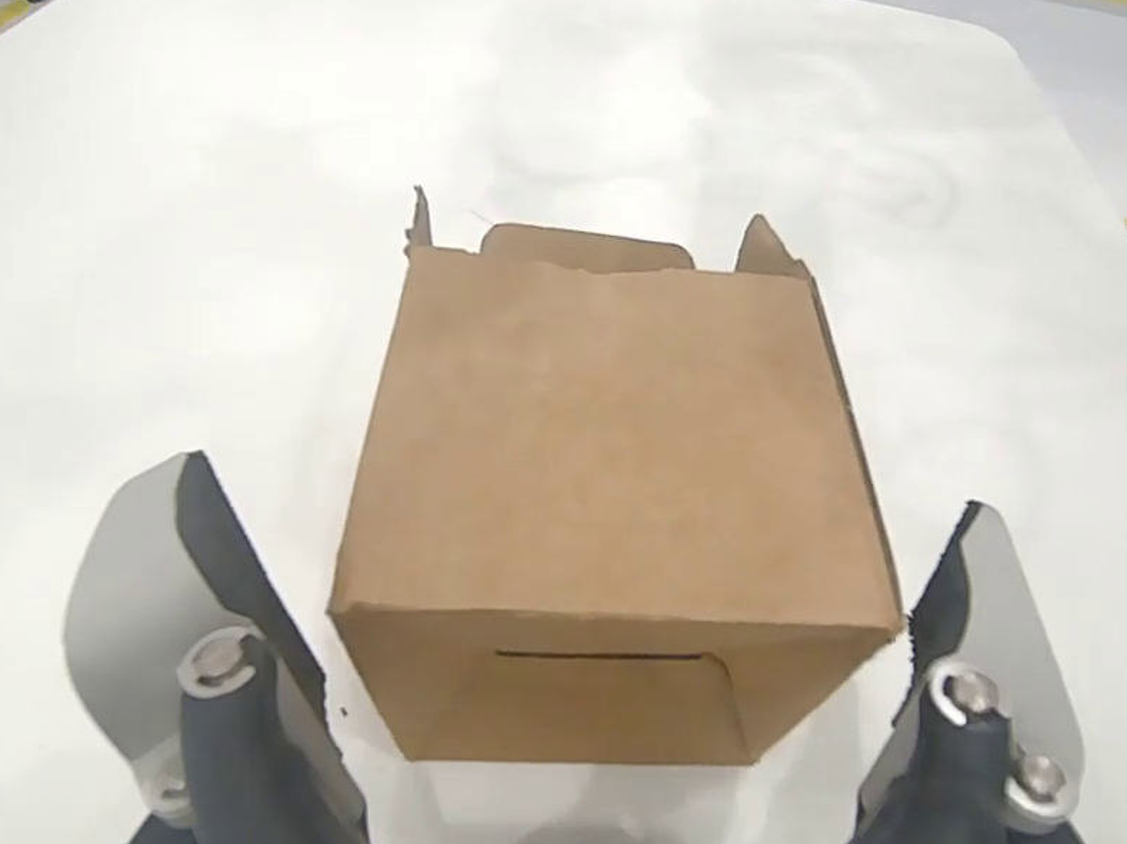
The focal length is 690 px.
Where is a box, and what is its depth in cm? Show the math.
Position in the image: (616, 541)
Edge pixels: (357, 473), (876, 506)
Apparent size = sqrt((876 - 357)**2 + (506 - 473)**2) = 520 px
Actual size ~ 7.8 cm
Depth = focal length * actual size / apparent size = 690 * 7.8 / 520 = 10.3 cm
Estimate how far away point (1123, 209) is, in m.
1.464
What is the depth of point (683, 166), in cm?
31.5
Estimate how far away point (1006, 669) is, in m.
0.089
